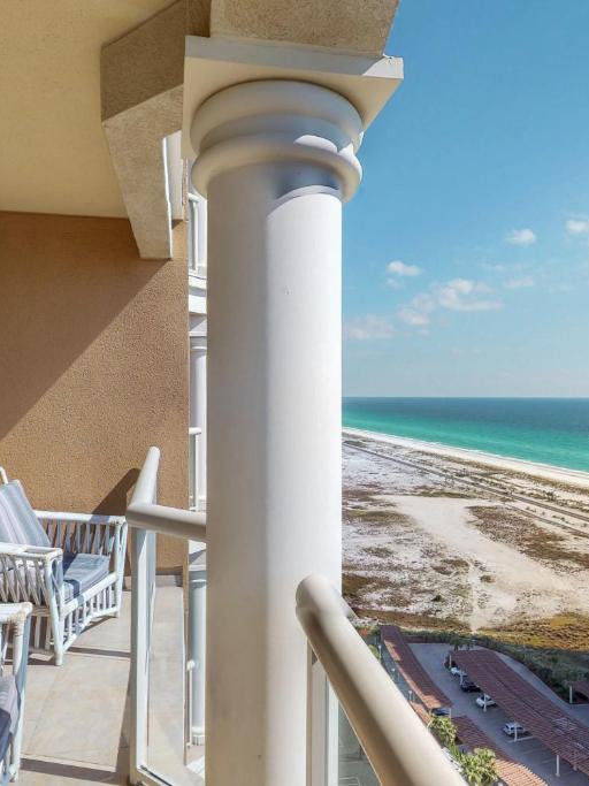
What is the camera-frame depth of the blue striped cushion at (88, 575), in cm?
282.0
